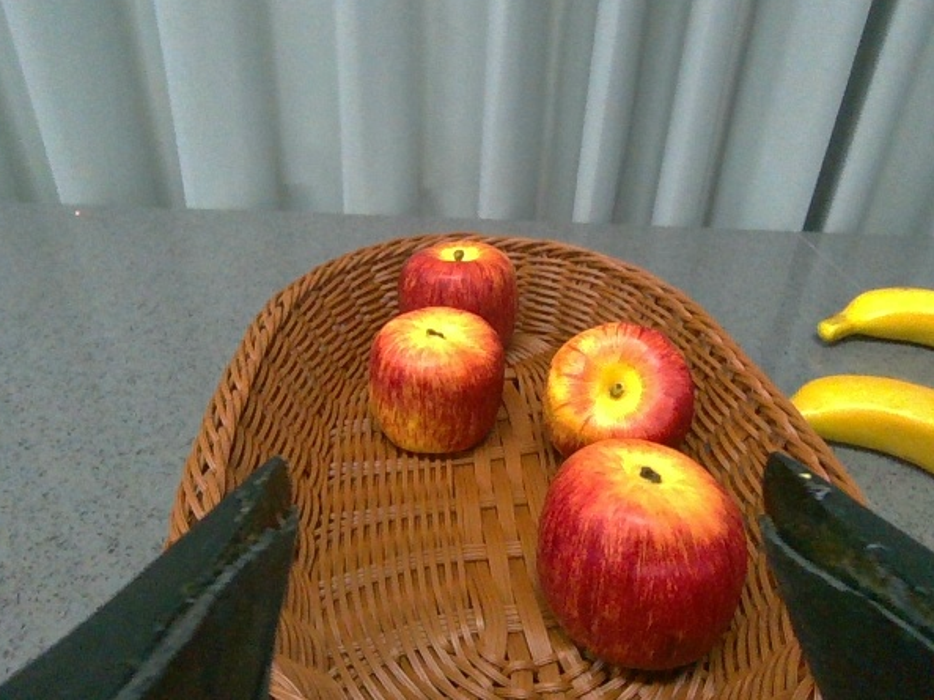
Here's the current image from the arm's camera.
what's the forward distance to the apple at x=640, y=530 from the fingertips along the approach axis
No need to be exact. The apple at x=640, y=530 is 2 in ahead.
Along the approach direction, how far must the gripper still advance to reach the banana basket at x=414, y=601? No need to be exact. Approx. 3 in.
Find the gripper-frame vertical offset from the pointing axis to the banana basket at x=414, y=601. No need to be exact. Move 5 in down.
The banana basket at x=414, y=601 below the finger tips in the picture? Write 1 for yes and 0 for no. 1.
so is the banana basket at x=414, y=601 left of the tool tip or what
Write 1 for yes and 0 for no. 1
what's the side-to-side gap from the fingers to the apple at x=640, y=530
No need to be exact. Probably 2 in right.
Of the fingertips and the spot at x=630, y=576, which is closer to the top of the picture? The fingertips are closer to the top edge than the spot at x=630, y=576.
